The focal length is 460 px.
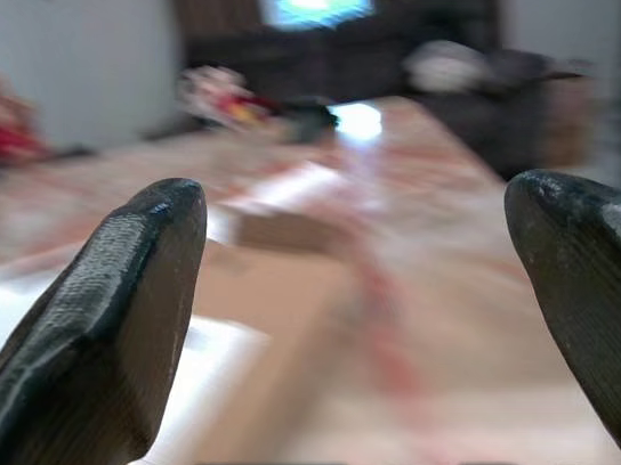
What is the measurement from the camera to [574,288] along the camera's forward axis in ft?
0.251

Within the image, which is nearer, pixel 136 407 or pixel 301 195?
pixel 136 407

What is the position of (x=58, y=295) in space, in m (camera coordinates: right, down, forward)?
(-0.032, 0.008, 0.059)

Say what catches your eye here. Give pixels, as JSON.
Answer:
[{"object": "cardboard", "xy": [268, 280]}]

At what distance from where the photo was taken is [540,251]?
87 mm

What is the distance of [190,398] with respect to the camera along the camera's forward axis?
249 millimetres

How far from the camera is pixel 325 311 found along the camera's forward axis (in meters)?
0.291

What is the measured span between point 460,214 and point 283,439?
284 millimetres

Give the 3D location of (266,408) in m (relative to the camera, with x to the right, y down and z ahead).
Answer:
(-0.022, 0.088, 0.234)

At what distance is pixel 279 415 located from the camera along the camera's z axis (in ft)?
0.751

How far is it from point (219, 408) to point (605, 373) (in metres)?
0.203

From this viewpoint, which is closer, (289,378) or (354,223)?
(289,378)

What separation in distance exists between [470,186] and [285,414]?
34.1 centimetres

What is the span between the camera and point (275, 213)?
14.88 inches

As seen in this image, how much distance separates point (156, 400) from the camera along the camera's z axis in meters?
0.072

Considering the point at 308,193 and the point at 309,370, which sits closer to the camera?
the point at 309,370

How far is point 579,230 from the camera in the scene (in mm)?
74

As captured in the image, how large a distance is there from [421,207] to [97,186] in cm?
59.2
